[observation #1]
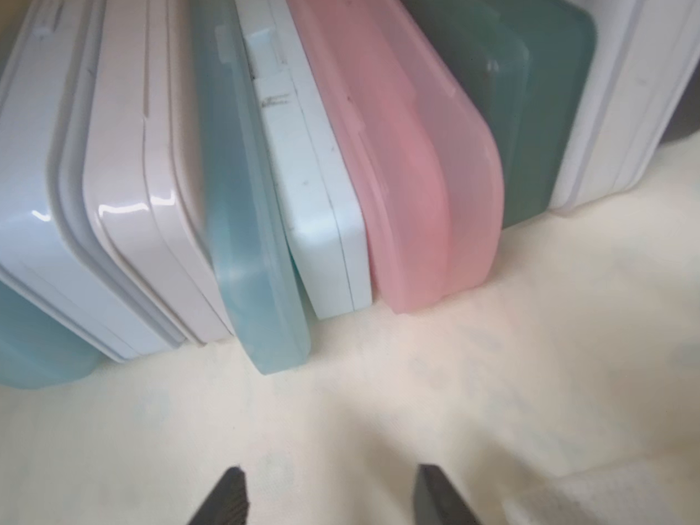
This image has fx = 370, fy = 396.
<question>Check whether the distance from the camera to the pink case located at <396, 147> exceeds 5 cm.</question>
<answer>yes</answer>
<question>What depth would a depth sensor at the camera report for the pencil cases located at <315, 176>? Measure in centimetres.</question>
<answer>The pencil cases located at <315, 176> sit about 12.7 cm away.</answer>
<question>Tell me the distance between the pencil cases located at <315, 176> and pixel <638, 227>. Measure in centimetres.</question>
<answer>roughly 15.7 cm</answer>
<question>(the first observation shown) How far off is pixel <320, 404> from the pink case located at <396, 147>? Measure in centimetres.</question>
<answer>Estimated: 9.7 cm.</answer>
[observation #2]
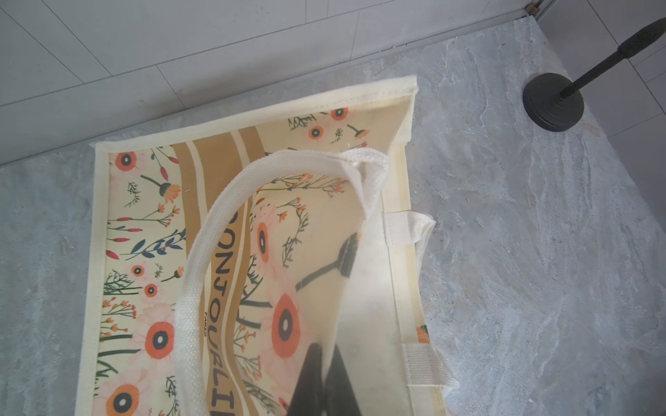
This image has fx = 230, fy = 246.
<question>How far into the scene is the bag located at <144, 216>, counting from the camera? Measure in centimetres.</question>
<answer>It's about 34.9 cm away.</answer>
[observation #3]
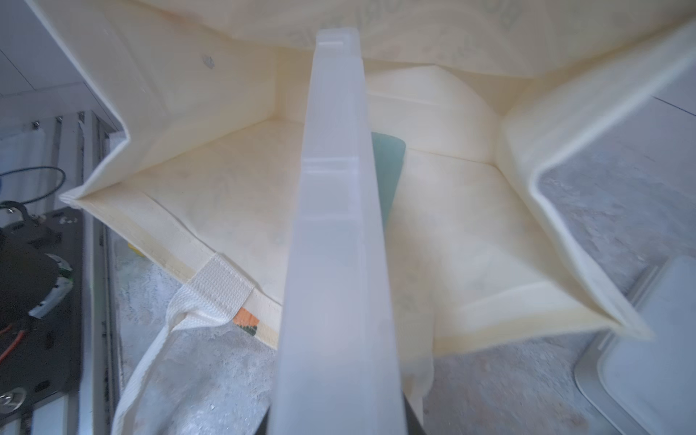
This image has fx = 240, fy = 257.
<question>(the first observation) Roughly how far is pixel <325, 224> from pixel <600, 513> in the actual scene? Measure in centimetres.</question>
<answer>The distance is about 12.8 cm.</answer>
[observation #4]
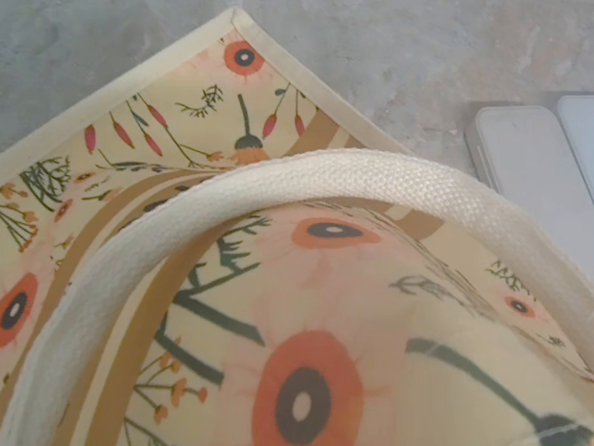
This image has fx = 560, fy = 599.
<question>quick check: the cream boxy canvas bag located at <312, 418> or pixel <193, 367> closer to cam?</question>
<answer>The cream boxy canvas bag located at <312, 418>, I think.</answer>
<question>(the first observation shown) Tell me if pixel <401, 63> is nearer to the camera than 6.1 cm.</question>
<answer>no</answer>
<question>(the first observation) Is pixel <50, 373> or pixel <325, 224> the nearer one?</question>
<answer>Pixel <325, 224> is closer to the camera.</answer>
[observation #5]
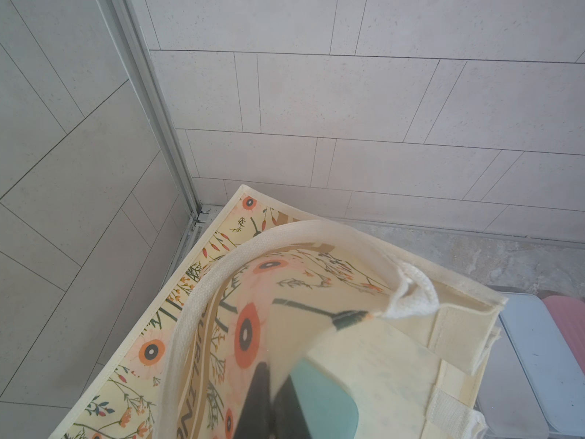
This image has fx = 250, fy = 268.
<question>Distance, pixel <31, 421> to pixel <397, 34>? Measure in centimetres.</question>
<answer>Approximately 66.4 cm.</answer>
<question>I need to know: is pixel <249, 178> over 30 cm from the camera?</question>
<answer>yes</answer>
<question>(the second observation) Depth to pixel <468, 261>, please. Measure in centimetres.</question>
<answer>38.4 cm from the camera.</answer>
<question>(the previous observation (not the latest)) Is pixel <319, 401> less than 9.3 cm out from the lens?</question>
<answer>no</answer>
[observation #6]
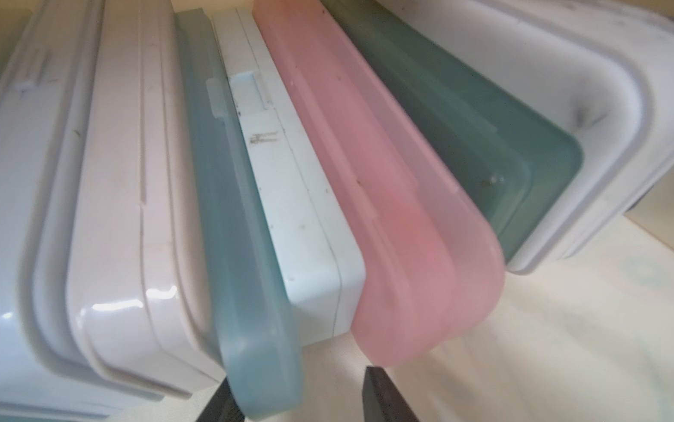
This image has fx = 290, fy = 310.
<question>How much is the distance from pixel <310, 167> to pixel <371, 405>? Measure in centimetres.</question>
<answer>About 7.0 cm.</answer>
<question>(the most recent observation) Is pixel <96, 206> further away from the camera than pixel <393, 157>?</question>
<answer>no</answer>
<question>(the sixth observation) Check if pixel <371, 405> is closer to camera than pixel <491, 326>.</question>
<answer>yes</answer>
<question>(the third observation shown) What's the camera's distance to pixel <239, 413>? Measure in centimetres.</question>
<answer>19.2 cm.</answer>
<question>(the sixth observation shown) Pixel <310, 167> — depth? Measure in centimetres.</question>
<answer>Roughly 9.9 cm from the viewpoint.</answer>
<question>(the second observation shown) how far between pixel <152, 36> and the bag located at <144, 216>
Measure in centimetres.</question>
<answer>Close to 22.6 cm.</answer>
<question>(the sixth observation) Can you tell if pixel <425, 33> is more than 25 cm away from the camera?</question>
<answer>no</answer>
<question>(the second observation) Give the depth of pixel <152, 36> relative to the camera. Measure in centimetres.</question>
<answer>Roughly 29.2 cm.</answer>
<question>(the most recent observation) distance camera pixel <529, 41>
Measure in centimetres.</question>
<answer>Pixel <529, 41> sits about 10.6 cm away.</answer>
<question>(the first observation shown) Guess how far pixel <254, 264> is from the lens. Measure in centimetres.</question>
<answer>That's 10.9 cm.</answer>
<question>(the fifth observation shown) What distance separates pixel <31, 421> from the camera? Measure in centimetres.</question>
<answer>26.3 cm or so.</answer>
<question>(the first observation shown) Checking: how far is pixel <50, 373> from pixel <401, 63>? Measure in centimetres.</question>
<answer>Around 18.1 cm.</answer>
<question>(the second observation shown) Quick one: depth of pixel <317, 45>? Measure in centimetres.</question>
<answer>Around 39.1 cm.</answer>
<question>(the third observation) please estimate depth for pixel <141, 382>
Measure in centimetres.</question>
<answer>It's 20.2 cm away.</answer>
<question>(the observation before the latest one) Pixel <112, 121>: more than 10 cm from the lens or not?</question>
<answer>yes</answer>
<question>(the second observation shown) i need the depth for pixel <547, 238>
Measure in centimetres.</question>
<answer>About 40.5 cm from the camera.</answer>
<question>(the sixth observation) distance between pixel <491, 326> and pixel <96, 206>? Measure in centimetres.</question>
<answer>Best guess: 17.6 cm.</answer>
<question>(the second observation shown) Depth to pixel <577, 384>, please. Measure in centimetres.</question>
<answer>Maybe 36.3 cm.</answer>
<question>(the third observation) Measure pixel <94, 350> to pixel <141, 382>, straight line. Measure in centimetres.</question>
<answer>That's roughly 5.7 cm.</answer>
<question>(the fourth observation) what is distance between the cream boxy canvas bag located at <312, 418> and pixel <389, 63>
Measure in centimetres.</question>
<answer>About 43.3 cm apart.</answer>
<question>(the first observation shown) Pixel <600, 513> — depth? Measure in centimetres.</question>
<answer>Its depth is about 12.7 cm.</answer>
